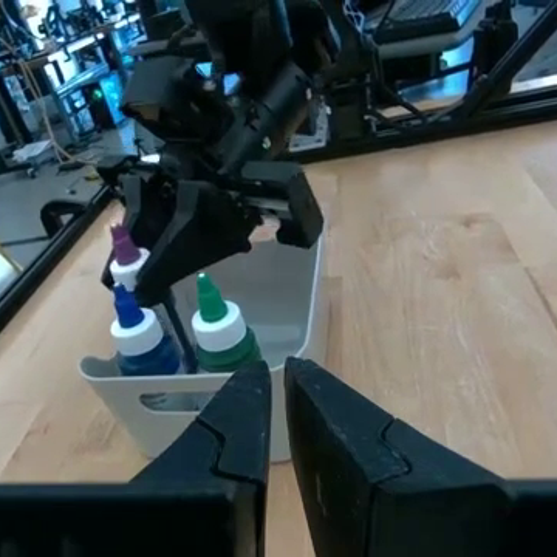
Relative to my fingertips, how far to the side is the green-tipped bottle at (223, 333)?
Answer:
left: 1.2 centimeters
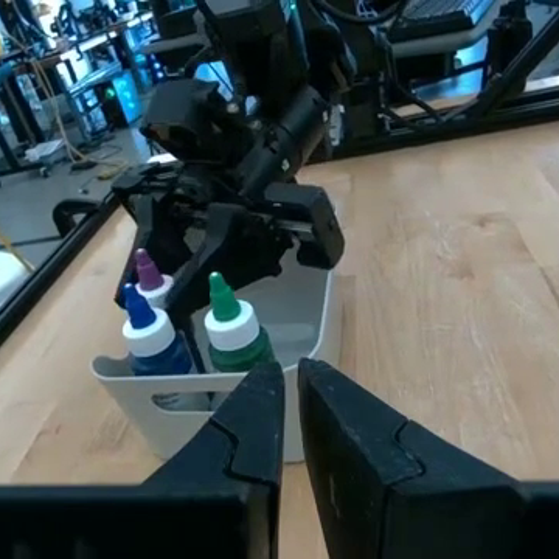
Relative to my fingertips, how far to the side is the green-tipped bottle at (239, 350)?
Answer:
left: 1.0 centimeters
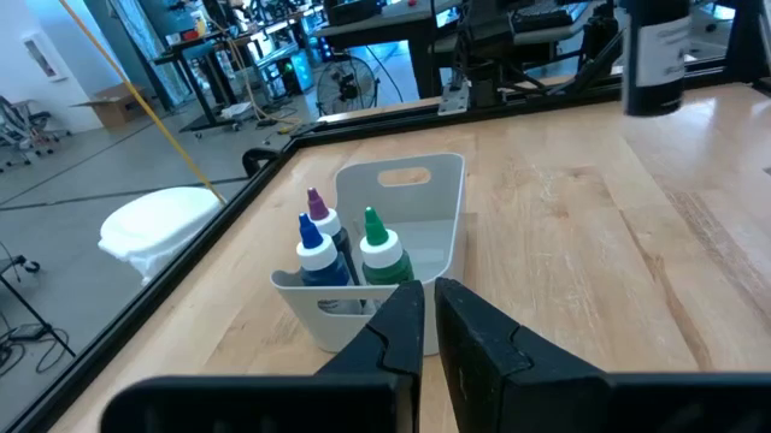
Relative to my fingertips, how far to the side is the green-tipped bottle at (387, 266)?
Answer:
left: 1.2 centimeters
